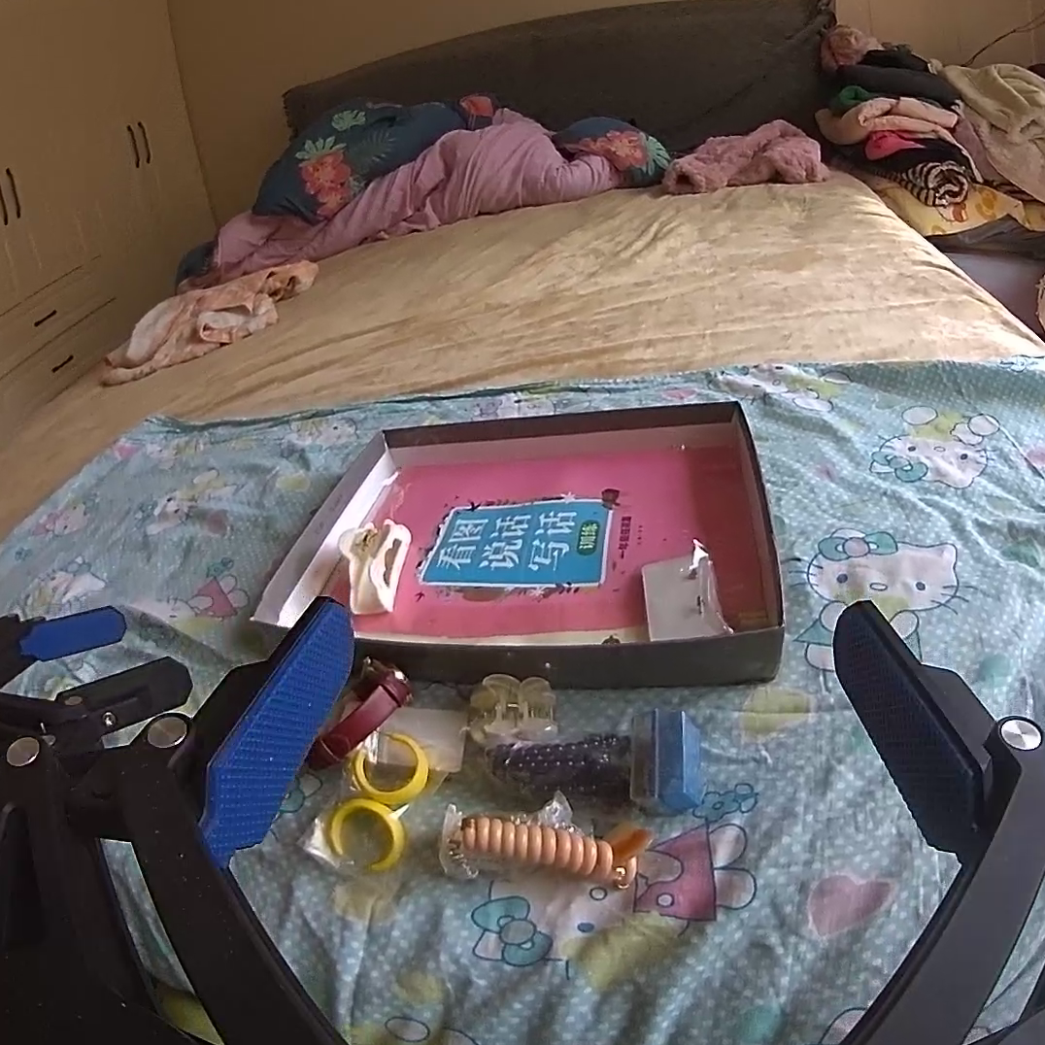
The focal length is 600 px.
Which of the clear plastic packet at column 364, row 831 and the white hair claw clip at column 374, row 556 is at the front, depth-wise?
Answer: The clear plastic packet
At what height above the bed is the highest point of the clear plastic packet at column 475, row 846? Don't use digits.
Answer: Three centimetres
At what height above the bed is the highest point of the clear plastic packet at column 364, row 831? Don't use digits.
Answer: Two centimetres
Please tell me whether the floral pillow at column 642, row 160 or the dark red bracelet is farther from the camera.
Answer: The floral pillow
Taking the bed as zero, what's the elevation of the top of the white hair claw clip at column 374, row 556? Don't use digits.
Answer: Four centimetres
